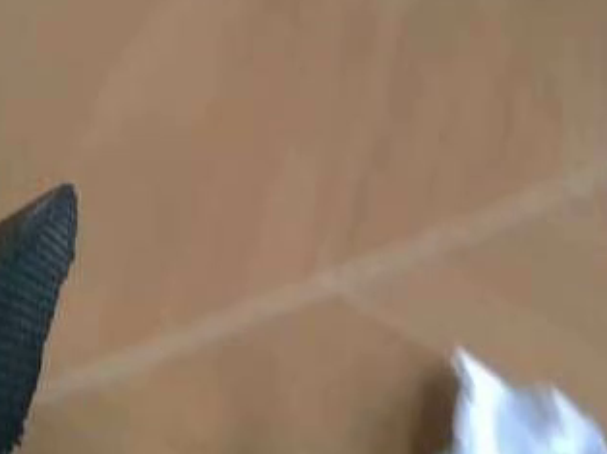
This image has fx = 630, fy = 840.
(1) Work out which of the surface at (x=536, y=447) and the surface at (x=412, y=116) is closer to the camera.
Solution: surface at (x=536, y=447)
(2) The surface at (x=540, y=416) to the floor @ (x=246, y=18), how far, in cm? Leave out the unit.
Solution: 25.4
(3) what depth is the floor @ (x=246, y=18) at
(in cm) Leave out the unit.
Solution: 41.3
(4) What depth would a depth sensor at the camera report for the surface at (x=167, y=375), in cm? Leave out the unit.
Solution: 28.9
